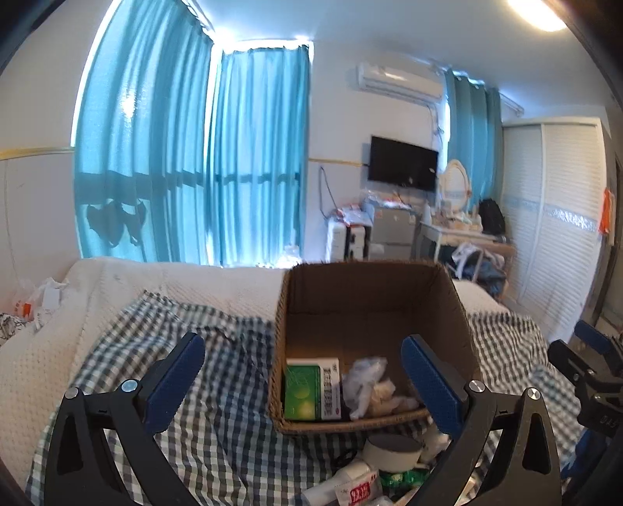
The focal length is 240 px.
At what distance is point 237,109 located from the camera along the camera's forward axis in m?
1.802

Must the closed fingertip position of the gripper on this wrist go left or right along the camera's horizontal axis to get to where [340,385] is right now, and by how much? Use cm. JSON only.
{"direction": "right", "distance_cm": 5.1}

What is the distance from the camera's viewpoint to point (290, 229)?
7.306ft

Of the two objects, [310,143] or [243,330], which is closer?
[243,330]

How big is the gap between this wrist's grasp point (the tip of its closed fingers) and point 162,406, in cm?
8.5

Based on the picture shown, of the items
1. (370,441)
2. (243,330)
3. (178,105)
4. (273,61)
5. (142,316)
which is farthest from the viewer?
(273,61)

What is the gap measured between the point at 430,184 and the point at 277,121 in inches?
60.24

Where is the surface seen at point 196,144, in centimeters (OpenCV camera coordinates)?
(-85.5, -98.5, 161.2)

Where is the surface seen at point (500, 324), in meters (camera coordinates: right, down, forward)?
(0.449, 0.130, 0.395)

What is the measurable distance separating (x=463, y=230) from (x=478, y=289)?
1.557m

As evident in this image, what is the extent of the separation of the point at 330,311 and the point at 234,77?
234.9 cm

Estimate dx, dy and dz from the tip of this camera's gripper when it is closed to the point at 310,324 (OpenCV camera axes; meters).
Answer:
(0.014, 0.069, 0.296)

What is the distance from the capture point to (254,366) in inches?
14.32

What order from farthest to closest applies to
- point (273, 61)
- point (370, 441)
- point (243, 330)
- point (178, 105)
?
point (273, 61) → point (178, 105) → point (243, 330) → point (370, 441)

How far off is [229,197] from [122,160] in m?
1.324

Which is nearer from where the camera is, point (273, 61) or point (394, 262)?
point (394, 262)

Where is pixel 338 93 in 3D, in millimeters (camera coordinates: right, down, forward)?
(317, -1543, 1716)

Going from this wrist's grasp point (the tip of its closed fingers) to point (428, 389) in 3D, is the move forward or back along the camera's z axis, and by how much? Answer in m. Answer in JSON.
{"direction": "back", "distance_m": 0.052}

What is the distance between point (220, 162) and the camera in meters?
1.952

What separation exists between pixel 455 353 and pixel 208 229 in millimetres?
2183

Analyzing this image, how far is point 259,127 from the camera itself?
1.884 metres

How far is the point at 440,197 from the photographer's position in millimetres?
1909

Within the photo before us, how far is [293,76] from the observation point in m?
1.693

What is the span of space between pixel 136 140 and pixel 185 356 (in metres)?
1.256

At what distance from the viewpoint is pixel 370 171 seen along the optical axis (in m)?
1.908

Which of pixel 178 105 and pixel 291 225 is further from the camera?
pixel 291 225

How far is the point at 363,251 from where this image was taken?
182.2 centimetres
